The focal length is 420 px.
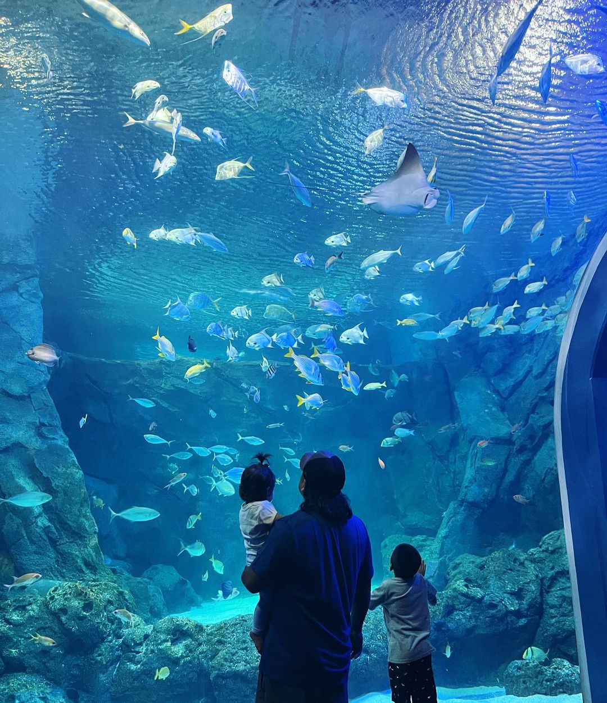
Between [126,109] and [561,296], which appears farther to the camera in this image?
[561,296]

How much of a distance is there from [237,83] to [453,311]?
11.3 metres

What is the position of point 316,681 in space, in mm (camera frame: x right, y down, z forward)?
(51, 1324, 1685)

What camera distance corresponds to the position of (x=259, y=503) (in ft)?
6.82

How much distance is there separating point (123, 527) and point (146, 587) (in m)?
3.11

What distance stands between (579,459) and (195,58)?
6419 millimetres

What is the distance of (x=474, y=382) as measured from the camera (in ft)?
39.8

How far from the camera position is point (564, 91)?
6.00 m

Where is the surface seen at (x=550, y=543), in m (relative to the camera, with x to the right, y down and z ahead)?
(3.90, 3.02, 6.63)

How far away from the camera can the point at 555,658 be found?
5.40 metres

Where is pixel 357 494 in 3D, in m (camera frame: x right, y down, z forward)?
(1.98, 5.27, 15.53)

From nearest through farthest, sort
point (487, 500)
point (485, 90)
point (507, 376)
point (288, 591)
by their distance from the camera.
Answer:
1. point (288, 591)
2. point (485, 90)
3. point (487, 500)
4. point (507, 376)

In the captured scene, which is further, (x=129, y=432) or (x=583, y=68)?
(x=129, y=432)

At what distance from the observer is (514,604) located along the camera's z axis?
5965mm

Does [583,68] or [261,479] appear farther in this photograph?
[583,68]

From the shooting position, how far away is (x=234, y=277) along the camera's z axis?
1276 centimetres

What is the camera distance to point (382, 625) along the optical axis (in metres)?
6.12

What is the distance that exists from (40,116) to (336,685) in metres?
8.26

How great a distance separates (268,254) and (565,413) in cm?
870

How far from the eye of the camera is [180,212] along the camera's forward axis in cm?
922

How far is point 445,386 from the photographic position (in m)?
13.7

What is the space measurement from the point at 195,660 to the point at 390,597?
4.51 meters

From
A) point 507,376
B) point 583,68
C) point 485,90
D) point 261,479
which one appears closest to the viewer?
point 261,479
